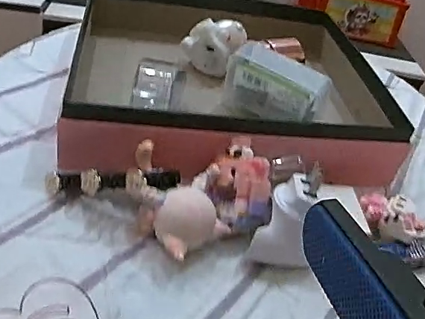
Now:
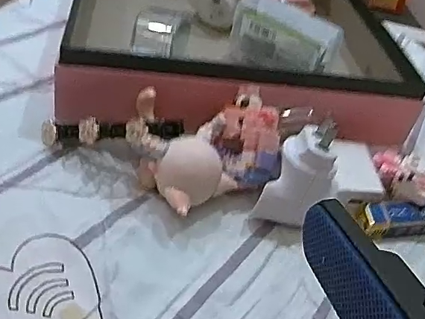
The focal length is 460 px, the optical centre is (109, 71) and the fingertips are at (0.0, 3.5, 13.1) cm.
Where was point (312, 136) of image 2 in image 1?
[301, 184]
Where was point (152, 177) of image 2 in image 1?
[151, 224]
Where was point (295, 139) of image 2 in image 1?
[285, 187]
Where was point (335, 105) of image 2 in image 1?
[323, 152]
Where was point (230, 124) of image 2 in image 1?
[223, 173]
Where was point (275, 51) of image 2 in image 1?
[267, 100]
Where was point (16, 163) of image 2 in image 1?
[21, 212]
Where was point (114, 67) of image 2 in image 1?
[114, 121]
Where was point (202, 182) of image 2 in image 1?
[197, 229]
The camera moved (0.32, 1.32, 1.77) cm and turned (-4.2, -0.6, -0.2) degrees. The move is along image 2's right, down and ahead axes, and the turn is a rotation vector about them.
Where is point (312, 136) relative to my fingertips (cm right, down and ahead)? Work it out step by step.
In image 1: (301, 184)
Lens distortion: too large to triangulate
Estimated depth ~ 25.0 cm
Right of the camera ~ 12.0 cm
Down from the camera ~ 3.9 cm
Offset = (right, down, depth) - fingertips = (12.0, 3.9, 25.0) - (0.0, 3.5, 13.1) = (12.0, 0.4, 11.9) cm
Would the fingertips close on that exact spot? no
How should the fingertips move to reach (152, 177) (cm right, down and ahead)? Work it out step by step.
In image 1: (151, 224)
Lens distortion: too large to triangulate
Estimated depth ~ 27.0 cm
Right of the camera ~ 2.6 cm
Down from the camera ~ 6.4 cm
Offset = (right, down, depth) - fingertips = (2.6, 6.4, 27.0) - (0.0, 3.5, 13.1) = (2.6, 2.9, 13.9) cm
Would the fingertips close on that exact spot? no
